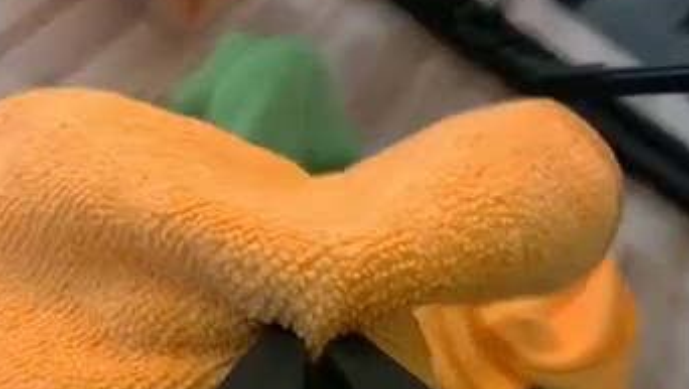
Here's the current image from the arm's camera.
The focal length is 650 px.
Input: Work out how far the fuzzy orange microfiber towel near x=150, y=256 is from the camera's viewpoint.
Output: 0.111 metres
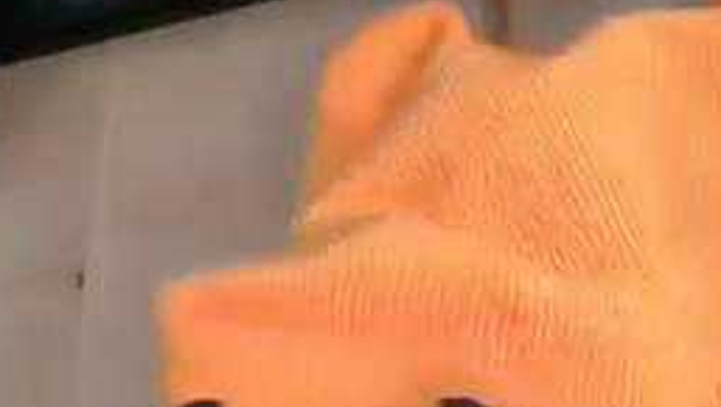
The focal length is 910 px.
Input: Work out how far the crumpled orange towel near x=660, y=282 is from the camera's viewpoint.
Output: 0.197 metres
